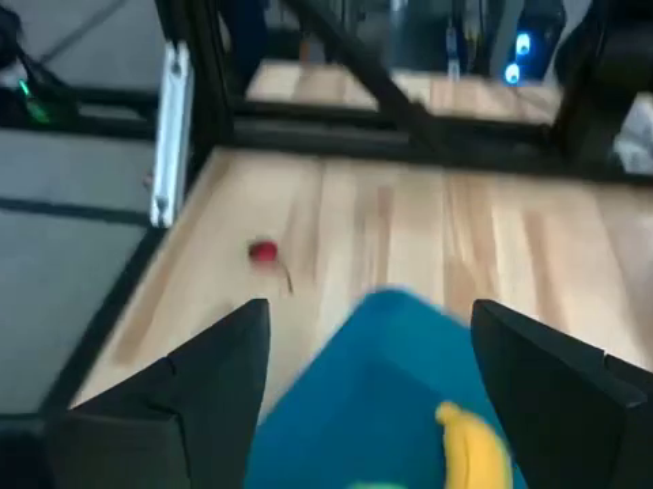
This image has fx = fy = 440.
The yellow banana is at a depth of twenty-three centimetres.
You point straight at the yellow banana after moving six centimetres to the right and thirteen centimetres down.
